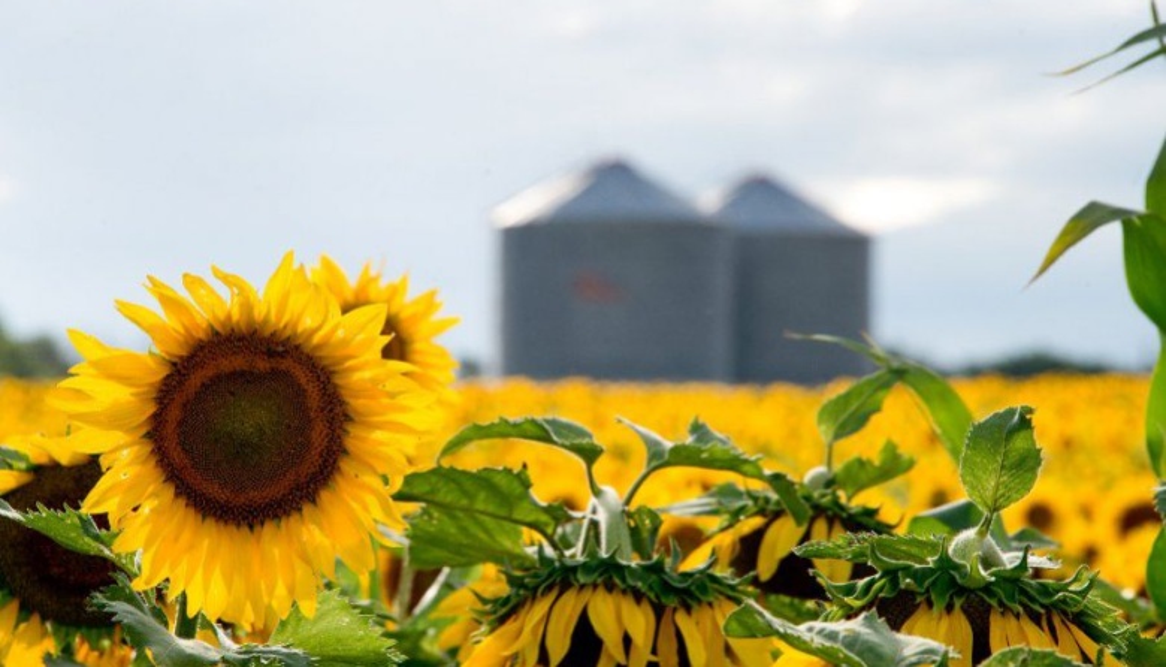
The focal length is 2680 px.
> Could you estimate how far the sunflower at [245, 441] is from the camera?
192.3cm.
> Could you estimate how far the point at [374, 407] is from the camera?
191.7cm.
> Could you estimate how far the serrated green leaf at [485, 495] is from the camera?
206.6cm.
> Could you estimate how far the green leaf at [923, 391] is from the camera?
223.3cm.
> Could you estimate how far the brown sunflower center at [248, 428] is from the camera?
192.1cm.
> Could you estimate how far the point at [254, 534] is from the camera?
193.4cm.
